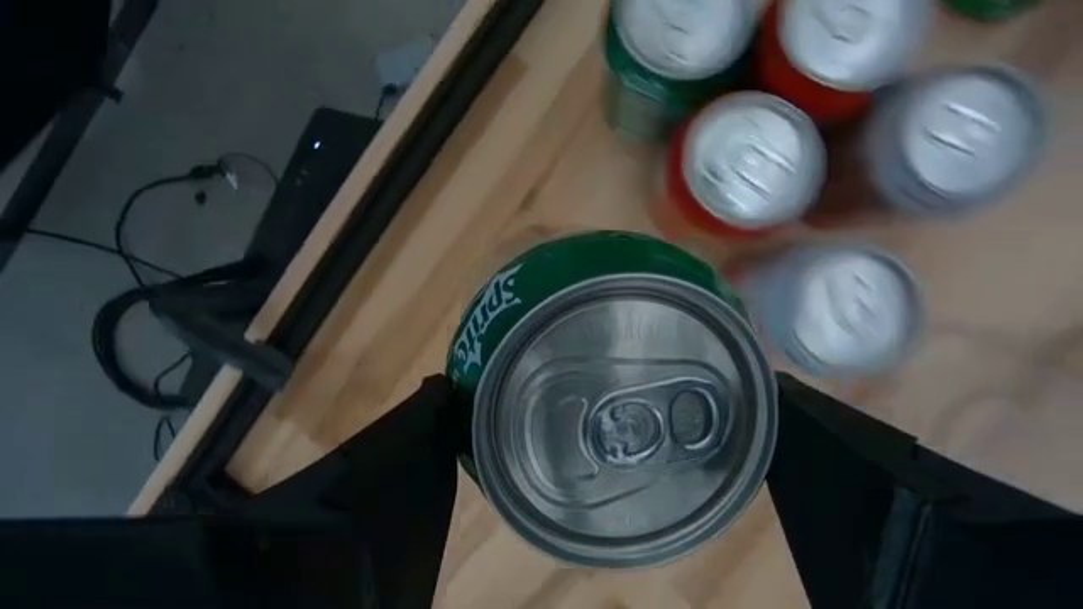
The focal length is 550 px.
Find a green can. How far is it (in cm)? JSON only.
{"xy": [679, 41], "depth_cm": 23.1}
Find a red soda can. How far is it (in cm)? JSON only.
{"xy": [747, 158], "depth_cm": 23.1}
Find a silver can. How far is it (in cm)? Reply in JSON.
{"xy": [626, 408], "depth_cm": 9.6}
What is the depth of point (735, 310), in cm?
9.4
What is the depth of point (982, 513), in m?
0.06
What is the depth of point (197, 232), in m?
1.26
